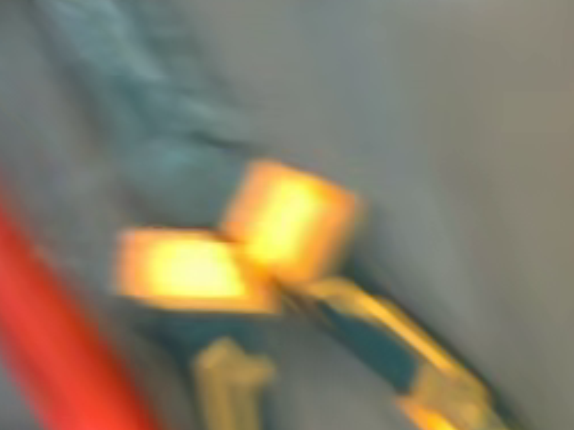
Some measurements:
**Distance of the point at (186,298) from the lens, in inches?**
about 5.3 inches

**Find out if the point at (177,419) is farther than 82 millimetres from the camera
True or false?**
true

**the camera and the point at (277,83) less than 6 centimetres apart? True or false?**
false

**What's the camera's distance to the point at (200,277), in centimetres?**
about 13.3 centimetres

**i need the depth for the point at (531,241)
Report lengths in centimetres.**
about 15.5 centimetres

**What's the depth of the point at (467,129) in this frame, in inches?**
about 6.0 inches

